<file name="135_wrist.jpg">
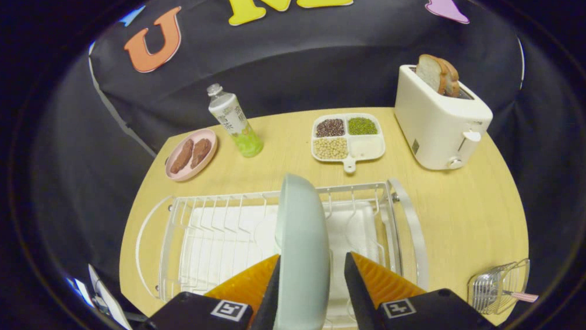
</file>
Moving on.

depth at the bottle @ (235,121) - 0.36 m
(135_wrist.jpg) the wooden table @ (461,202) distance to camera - 0.24 m
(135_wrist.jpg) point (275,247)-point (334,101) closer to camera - point (275,247)
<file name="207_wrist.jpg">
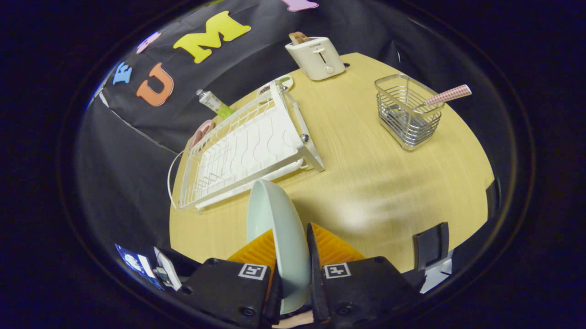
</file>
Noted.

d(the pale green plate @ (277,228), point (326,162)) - 0.18 m
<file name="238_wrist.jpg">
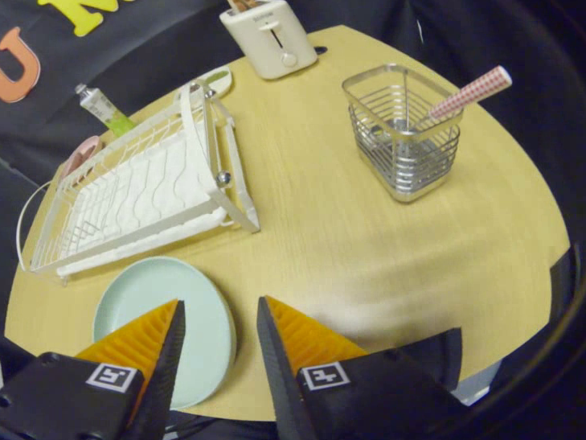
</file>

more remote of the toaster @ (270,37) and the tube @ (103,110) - the tube
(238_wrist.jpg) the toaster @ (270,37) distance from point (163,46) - 0.43 m
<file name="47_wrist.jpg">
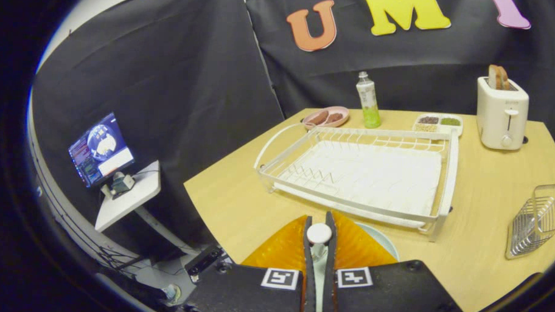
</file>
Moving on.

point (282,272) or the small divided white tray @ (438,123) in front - point (282,272)
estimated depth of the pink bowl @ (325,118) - 0.80 m
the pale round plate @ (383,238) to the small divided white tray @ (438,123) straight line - 0.50 m
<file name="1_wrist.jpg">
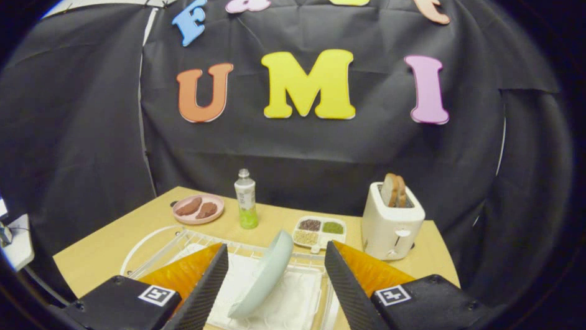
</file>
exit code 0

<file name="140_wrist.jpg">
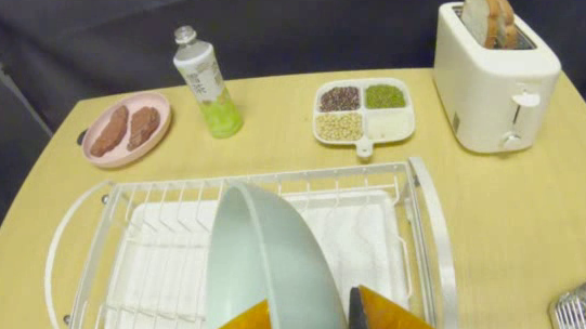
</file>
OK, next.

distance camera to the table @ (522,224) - 0.36 m
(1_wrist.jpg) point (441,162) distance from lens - 0.65 m
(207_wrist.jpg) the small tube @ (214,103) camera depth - 0.44 m
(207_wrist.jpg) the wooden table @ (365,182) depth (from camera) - 0.20 m
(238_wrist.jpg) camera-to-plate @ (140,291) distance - 0.25 m
